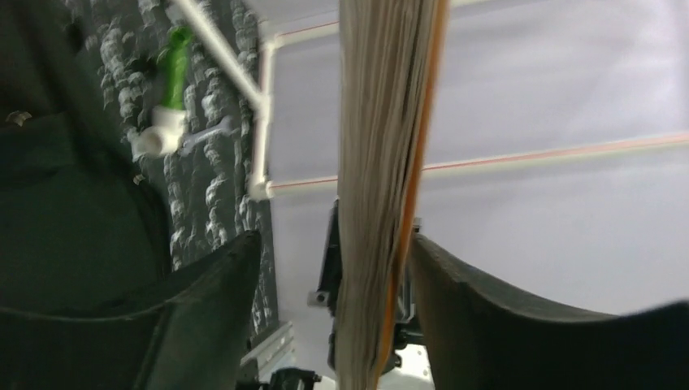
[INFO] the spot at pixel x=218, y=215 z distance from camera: 23.1 inches
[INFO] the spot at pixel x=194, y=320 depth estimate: 3.2 inches
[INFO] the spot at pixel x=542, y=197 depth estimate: 27.7 inches
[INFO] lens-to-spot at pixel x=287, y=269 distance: 32.7 inches
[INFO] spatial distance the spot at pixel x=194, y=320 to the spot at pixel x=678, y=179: 34.3 inches
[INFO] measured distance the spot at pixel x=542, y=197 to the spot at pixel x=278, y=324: 24.4 inches
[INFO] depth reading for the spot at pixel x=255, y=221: 28.2 inches
